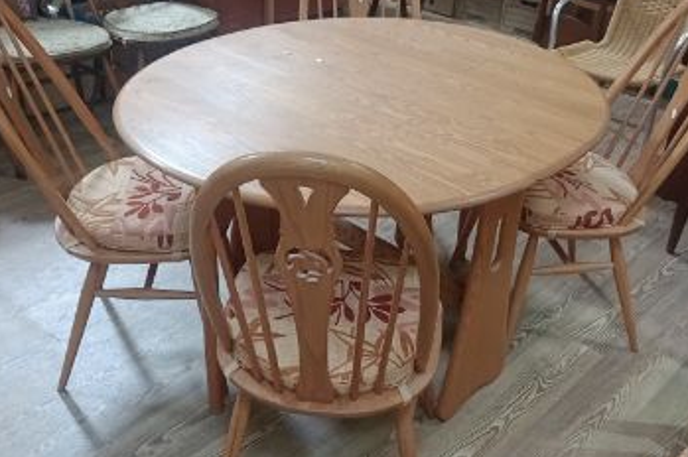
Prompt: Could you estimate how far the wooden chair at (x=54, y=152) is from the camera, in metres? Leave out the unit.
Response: 2.192

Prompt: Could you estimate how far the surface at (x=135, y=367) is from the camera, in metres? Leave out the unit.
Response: 2.327

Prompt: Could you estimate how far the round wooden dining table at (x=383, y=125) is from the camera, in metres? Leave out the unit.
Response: 1.956

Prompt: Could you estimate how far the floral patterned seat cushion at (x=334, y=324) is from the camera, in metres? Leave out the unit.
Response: 1.843

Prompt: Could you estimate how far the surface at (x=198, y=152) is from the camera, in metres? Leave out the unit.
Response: 1.835

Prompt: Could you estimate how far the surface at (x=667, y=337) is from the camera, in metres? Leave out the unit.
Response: 2.478

